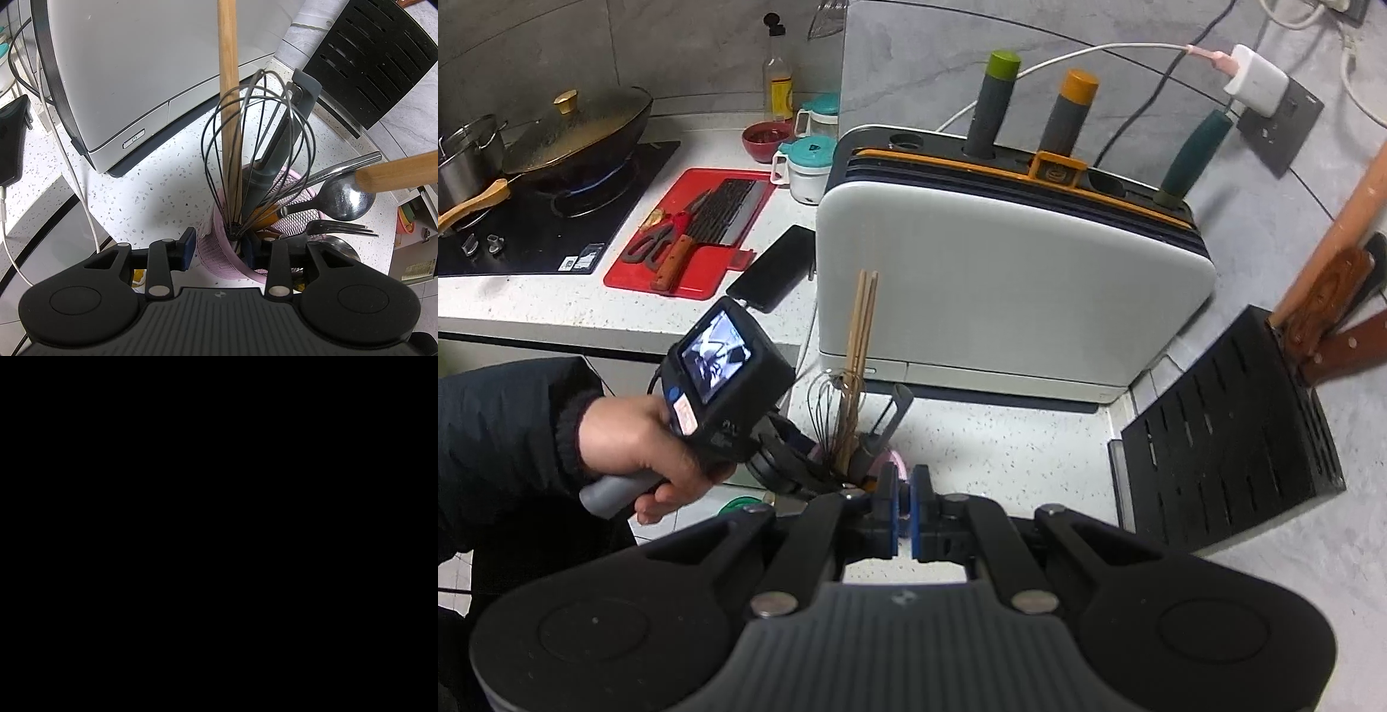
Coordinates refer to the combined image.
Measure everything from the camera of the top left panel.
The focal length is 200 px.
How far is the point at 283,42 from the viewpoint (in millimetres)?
325

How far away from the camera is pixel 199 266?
0.197 meters

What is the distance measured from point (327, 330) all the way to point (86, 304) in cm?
7.2

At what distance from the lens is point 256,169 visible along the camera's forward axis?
0.124 meters

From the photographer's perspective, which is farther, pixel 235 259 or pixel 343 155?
pixel 343 155

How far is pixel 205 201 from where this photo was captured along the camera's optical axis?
23.1 cm

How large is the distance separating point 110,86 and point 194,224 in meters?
0.157

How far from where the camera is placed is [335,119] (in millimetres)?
356

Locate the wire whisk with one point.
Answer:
(257, 153)

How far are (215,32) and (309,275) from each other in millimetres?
207

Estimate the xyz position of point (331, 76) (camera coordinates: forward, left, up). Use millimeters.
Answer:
(275, -192, 180)

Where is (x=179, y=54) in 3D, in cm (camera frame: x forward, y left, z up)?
(14.9, 3.3, 11.2)

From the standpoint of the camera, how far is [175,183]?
23.0cm

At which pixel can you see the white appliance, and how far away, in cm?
(153, 63), 13.5 cm

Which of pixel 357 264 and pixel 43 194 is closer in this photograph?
pixel 357 264

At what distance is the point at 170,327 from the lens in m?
0.045

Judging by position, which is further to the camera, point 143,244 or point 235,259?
point 143,244

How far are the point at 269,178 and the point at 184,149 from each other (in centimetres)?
15.5

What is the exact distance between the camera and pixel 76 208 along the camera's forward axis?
263mm

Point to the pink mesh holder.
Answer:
(216, 254)
